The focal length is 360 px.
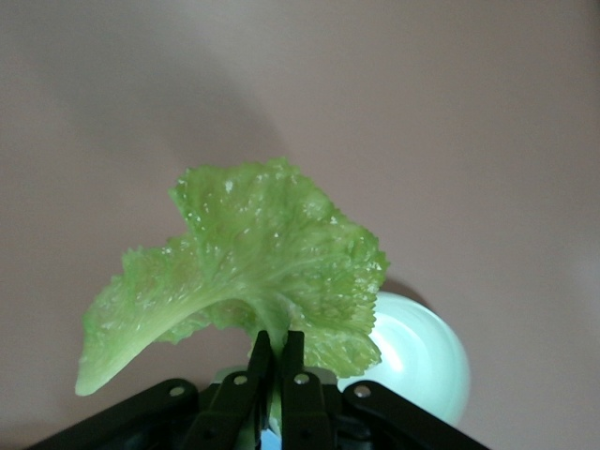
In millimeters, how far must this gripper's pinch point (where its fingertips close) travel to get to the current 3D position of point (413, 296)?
239

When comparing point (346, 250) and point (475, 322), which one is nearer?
point (346, 250)

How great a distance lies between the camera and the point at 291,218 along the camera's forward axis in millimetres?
151

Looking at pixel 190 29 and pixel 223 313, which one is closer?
pixel 223 313

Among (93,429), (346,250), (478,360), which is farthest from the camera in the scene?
(478,360)

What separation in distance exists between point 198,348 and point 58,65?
0.913ft

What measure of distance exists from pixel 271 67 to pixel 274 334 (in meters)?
0.246

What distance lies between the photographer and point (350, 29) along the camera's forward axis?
31.2 centimetres

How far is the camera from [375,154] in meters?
0.337

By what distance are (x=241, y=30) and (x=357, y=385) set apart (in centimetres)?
29.7

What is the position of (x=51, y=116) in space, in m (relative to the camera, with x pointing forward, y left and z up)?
(0.303, 0.212, 0.094)

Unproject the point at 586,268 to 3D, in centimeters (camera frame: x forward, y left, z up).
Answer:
(38.2, -30.1, -4.2)

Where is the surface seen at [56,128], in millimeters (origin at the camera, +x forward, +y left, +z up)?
(305, 209, 85)

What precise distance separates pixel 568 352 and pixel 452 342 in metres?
0.159

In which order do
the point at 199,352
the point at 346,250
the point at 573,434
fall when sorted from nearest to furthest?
the point at 346,250
the point at 199,352
the point at 573,434

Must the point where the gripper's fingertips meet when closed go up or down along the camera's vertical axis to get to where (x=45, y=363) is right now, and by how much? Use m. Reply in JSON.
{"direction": "down", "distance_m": 0.068}

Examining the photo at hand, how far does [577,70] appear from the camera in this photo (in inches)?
13.31

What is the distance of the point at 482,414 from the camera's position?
408mm

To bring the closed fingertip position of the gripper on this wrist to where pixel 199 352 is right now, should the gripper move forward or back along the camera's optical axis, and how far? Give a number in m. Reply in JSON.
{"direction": "forward", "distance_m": 0.197}

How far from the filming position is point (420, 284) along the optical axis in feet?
1.205

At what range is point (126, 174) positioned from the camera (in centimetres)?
31.9

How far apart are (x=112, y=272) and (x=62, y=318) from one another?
0.222ft

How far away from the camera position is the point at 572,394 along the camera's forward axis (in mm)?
413

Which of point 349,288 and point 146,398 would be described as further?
point 349,288

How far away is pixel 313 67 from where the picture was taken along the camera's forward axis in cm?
31.6

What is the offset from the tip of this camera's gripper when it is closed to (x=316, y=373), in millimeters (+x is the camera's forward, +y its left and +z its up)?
(-36, -15, 11)

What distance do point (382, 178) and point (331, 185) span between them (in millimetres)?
49
